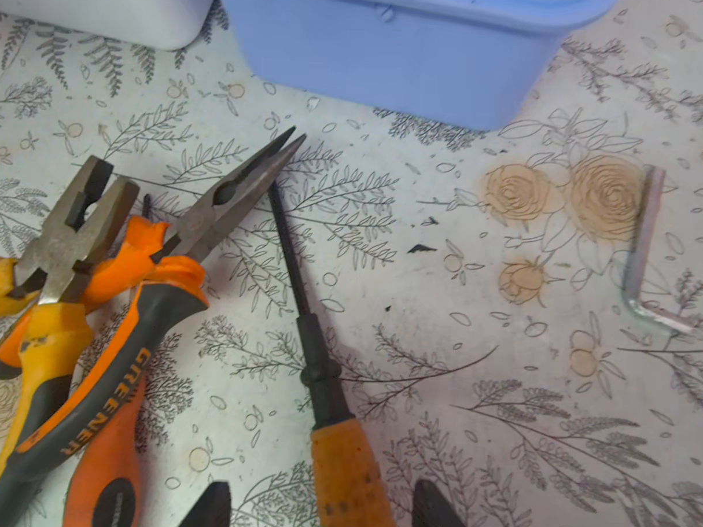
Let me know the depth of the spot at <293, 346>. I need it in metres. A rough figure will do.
~0.17 metres
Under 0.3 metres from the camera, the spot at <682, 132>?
yes
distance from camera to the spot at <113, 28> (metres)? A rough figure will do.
~0.20 metres
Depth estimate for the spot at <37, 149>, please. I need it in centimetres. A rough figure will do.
~20 centimetres
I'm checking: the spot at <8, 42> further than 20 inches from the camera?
no
